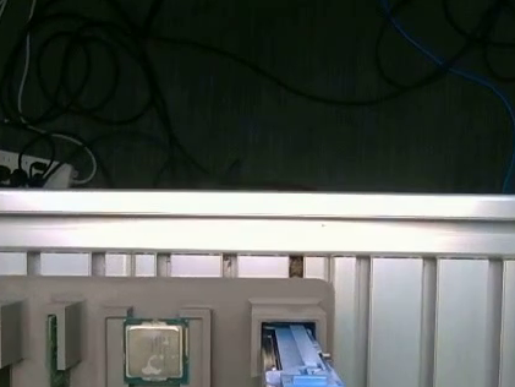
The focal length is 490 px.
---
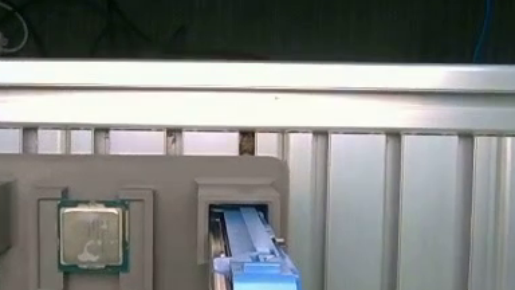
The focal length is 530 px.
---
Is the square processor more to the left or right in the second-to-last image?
left

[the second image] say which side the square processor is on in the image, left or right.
left

